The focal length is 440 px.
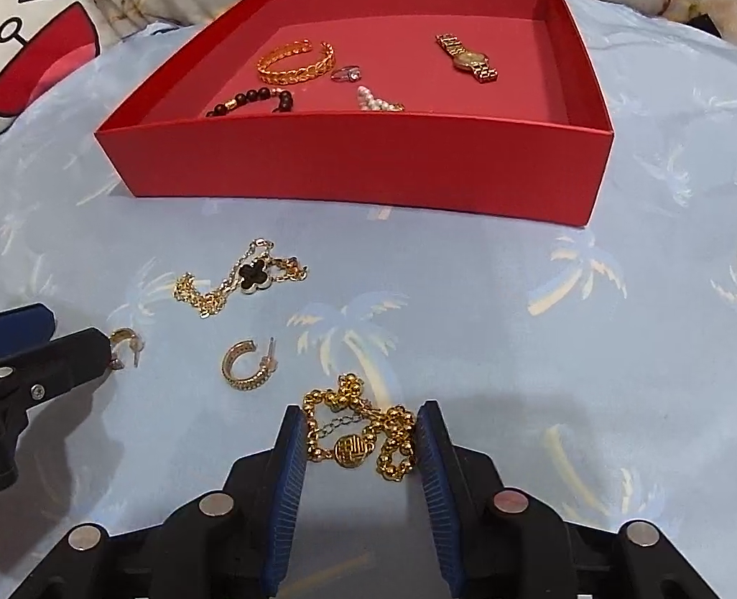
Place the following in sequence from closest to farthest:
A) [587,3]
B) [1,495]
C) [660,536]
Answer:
[660,536] < [1,495] < [587,3]

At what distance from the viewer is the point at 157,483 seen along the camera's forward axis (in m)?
0.121

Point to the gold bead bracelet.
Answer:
(360,439)

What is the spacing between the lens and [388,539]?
10.6 cm

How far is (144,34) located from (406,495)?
2.167 feet

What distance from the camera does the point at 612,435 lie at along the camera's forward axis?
116 mm

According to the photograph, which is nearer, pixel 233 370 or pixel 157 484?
pixel 157 484

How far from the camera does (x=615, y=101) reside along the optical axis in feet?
0.787

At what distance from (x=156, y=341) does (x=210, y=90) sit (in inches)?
8.20

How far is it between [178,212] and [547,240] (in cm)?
17.6

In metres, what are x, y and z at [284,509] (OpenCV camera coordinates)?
(-0.017, 0.044, 0.084)

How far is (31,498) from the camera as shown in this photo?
0.378ft

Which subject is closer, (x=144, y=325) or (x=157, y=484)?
(x=157, y=484)

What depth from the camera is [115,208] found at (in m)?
0.224

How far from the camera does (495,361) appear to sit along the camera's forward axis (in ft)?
0.456

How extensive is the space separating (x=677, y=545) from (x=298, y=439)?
114mm

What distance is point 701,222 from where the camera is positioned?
6.75 inches

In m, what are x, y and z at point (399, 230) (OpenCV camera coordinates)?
(0.013, -0.028, 0.183)
